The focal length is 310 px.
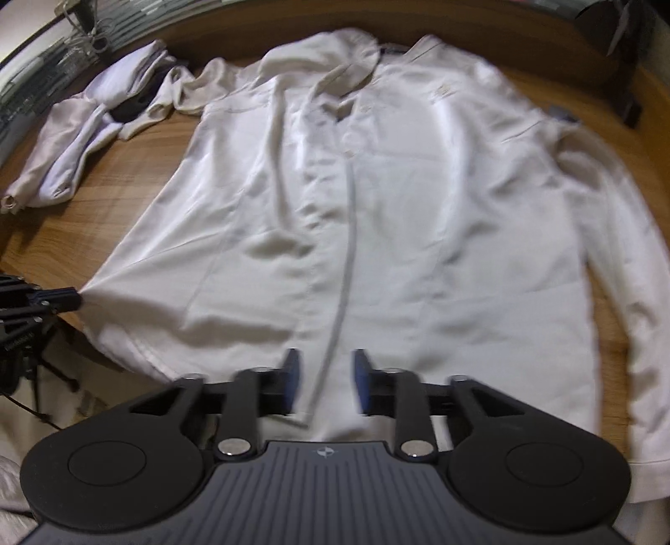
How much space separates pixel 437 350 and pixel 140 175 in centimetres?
45.2

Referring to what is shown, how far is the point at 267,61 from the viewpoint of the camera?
428mm

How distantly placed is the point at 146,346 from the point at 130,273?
0.093m

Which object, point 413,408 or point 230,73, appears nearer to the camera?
point 413,408

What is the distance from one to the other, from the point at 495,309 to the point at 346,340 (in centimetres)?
12.2

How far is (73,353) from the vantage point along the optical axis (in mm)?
1134

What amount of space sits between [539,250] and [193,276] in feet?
1.073

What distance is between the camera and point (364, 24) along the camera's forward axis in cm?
40.5

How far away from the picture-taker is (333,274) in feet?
0.841

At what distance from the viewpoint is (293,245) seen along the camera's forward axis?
0.275 m

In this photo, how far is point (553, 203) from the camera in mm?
243

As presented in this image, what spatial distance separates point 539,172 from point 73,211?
2.238 feet

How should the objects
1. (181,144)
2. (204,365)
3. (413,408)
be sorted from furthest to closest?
(181,144) → (204,365) → (413,408)

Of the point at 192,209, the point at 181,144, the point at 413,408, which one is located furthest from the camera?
the point at 181,144

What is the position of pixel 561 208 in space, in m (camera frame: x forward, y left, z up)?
(0.239, -0.240, 0.076)

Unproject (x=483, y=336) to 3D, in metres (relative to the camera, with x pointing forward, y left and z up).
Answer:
(0.211, -0.120, -0.041)

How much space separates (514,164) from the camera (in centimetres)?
26.6

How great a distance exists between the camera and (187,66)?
0.532 m

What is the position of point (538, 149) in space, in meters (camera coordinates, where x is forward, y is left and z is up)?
(0.260, -0.238, 0.150)

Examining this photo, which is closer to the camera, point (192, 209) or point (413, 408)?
point (413, 408)

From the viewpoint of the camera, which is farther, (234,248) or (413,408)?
(234,248)

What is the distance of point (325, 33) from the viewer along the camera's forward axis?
42.7cm

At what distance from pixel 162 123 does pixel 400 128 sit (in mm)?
420
